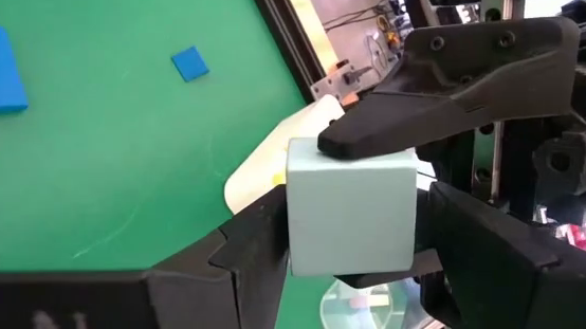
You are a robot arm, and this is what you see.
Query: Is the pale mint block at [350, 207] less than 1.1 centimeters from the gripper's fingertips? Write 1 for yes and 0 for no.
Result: 0
